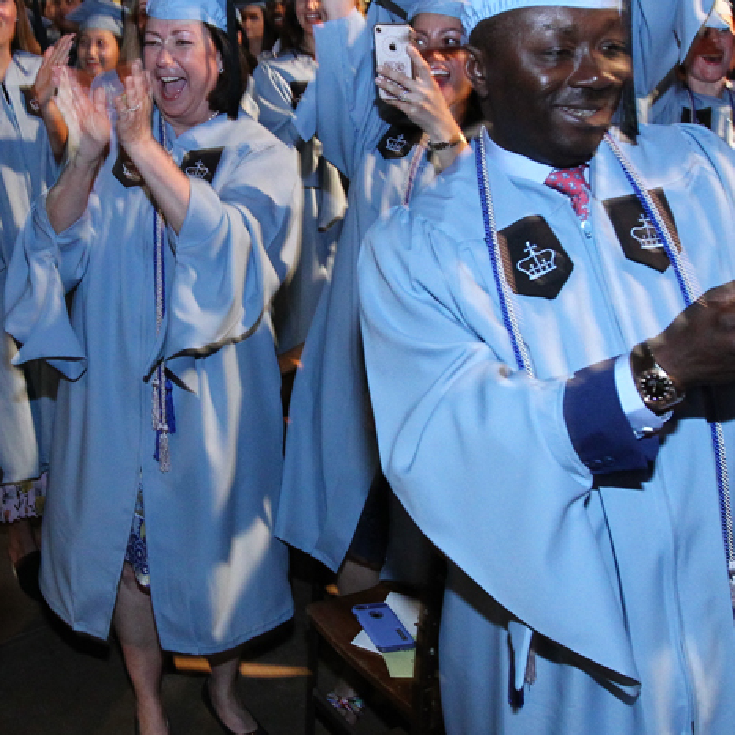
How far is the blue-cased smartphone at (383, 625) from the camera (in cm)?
300.6
